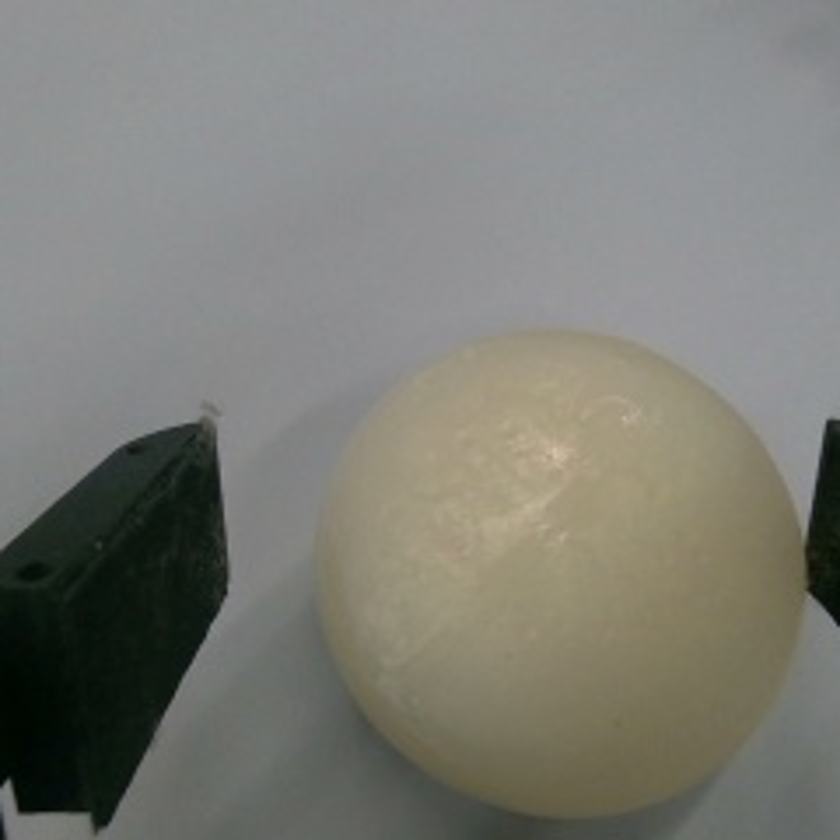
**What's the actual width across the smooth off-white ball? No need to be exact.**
6 cm

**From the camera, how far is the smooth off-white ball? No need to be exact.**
9 cm

